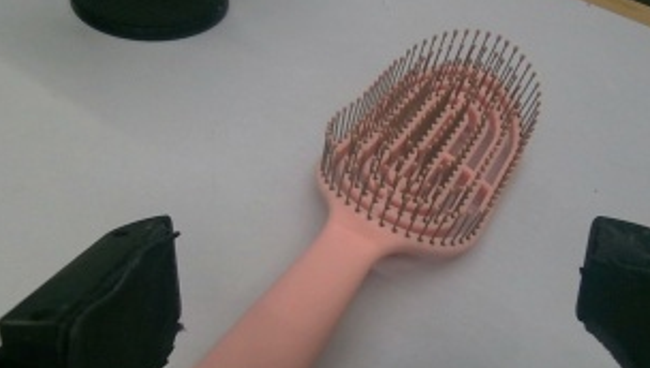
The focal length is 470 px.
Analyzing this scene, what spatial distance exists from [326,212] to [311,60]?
10.3cm

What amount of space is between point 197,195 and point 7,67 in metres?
0.12

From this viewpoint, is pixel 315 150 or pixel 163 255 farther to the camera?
pixel 315 150

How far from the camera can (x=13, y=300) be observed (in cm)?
14.5

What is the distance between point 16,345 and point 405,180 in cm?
14.1

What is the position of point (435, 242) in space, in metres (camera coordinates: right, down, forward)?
(0.039, 0.021, 0.161)

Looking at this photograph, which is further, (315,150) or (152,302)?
(315,150)

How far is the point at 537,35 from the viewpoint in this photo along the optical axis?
0.998ft

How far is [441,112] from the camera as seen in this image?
0.21 m

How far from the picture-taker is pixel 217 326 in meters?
0.15

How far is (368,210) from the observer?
6.23 inches

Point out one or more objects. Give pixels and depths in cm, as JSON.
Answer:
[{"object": "brush", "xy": [441, 142], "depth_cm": 19.8}]

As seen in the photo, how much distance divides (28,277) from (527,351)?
16.7cm

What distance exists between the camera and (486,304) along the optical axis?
16.5 centimetres

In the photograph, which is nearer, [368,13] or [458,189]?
[458,189]

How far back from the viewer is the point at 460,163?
19.4 centimetres

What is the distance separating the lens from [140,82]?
0.727ft

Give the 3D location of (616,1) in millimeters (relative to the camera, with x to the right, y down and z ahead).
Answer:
(255, -160, 404)
